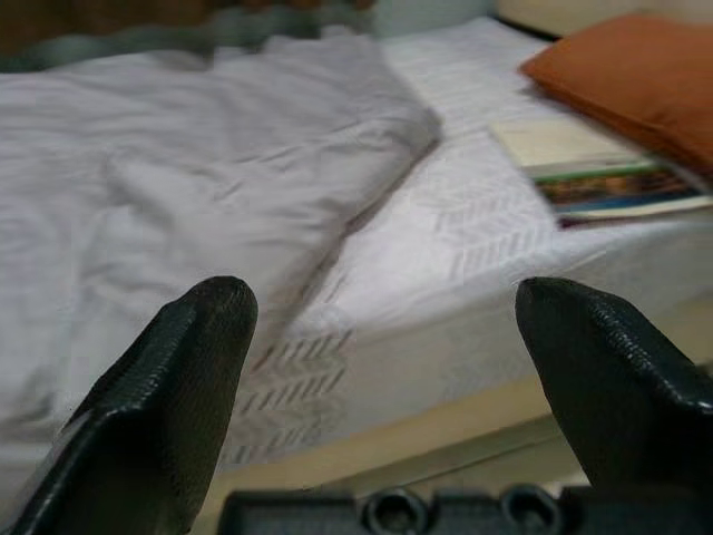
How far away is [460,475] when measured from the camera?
30.43 inches

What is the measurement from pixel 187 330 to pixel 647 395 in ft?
0.226

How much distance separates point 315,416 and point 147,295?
0.772 ft

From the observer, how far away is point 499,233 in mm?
549

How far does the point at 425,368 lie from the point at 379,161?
0.897 ft

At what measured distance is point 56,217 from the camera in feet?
1.978

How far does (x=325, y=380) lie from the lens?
0.502 m

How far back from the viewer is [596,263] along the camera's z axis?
1.795ft

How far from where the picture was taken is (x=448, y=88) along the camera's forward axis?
91.4cm

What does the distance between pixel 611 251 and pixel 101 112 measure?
36.23 inches

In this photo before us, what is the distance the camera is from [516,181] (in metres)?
0.627

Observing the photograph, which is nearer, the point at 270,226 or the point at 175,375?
the point at 175,375

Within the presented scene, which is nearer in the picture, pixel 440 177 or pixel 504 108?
pixel 440 177

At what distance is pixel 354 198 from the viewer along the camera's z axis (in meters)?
0.541

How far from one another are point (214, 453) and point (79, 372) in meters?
0.379

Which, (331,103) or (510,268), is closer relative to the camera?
(510,268)

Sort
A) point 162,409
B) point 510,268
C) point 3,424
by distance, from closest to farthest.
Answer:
point 162,409
point 3,424
point 510,268

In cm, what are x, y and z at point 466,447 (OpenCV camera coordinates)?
(19.6, 32.9, 80.6)

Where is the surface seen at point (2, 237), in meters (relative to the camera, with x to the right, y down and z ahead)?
(-0.452, -0.033, 0.572)

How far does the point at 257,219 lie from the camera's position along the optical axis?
489 mm

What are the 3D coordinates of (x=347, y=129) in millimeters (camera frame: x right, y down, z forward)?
(-14, -189, 636)

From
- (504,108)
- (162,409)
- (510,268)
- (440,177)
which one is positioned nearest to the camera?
(162,409)

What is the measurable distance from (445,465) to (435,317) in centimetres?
41.0
